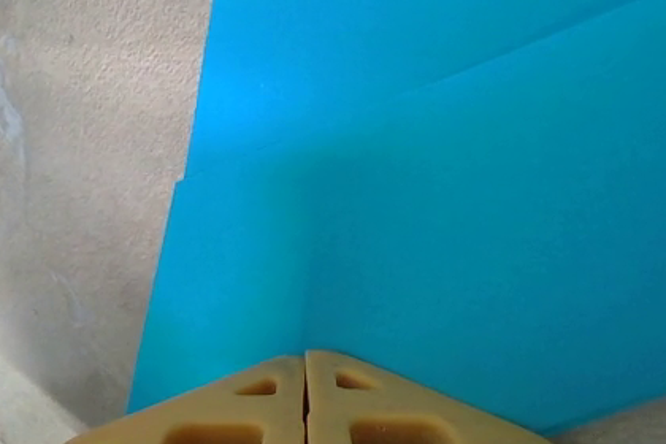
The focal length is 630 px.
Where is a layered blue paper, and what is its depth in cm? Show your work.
Location: (562, 233)
Endpoints: (440, 81), (573, 424)
Size in pixels = √((573 - 440)² + (424 - 81)²) = 368 px
Actual size ≈ 3.9 cm
Distance = focal length × actual size / size in pixels = 630 × 3.9 / 368 = 6.7 cm
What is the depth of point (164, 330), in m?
0.111
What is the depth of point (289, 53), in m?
0.078
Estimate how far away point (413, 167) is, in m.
0.072
